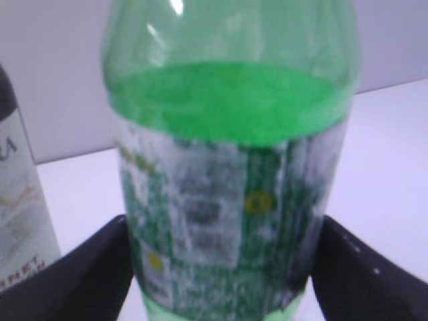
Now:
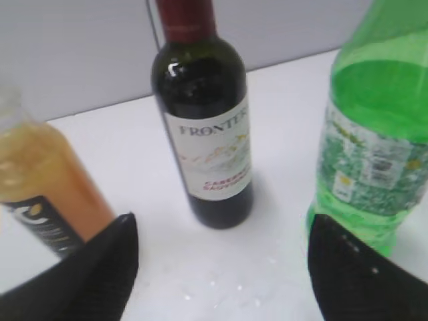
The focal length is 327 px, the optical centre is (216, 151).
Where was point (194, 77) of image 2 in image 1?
out of view
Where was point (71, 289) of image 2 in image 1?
on the gripper
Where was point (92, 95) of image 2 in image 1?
out of view
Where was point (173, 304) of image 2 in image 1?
out of view
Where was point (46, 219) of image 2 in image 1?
out of view
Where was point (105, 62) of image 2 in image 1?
out of view
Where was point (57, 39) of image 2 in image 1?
out of view
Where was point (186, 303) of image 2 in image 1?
out of view
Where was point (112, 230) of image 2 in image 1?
on the gripper
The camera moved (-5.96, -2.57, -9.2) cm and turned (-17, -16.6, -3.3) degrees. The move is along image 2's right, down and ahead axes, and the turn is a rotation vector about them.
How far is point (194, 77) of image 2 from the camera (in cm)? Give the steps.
Same point in image 1: out of view, so can't triangulate
Estimated depth ≈ 17.8 cm
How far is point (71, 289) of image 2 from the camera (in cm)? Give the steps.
Same point in image 1: it moves with the camera, so can't triangulate
Estimated depth ≈ 7.2 cm
